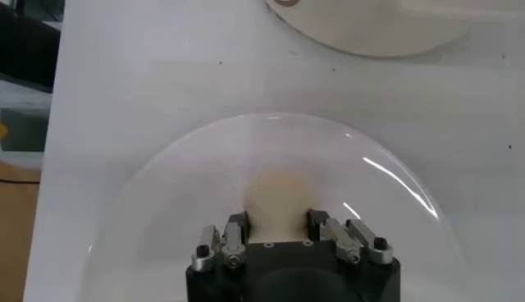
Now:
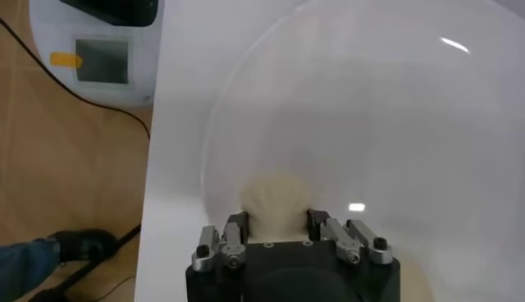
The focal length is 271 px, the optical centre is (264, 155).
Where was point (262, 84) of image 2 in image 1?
[147, 208]
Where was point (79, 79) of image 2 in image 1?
[4, 149]
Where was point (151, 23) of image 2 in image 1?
hidden
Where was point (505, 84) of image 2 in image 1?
[382, 192]
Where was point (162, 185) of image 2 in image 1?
out of view
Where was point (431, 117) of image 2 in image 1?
hidden
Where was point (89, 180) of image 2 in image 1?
[19, 253]
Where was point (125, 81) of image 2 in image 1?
hidden
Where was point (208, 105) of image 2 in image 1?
[95, 228]
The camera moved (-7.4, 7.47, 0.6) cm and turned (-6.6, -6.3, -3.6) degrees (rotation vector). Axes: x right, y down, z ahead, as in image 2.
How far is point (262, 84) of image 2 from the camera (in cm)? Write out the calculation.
Match in image 1: (147, 208)
Lens distortion: small
Corrected for the turn = (147, 208) rotated by (6.6, 6.3, 3.6) degrees = (180, 169)
Parallax in y = 169 - 84 = 85 px
Pixels from centre = 169 - 155 = 14 px
Depth = (focal length * move down - pixels from centre * move ahead) / parallax = (271 * 7.47 - 14 * 0.6) / 85 = (2024.37 - 8.4) / 85 = 2015.97 / 85 = 23.7 cm
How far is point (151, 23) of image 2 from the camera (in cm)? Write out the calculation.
Match in image 1: hidden, so can't triangulate
Depth ≈ 74.2 cm
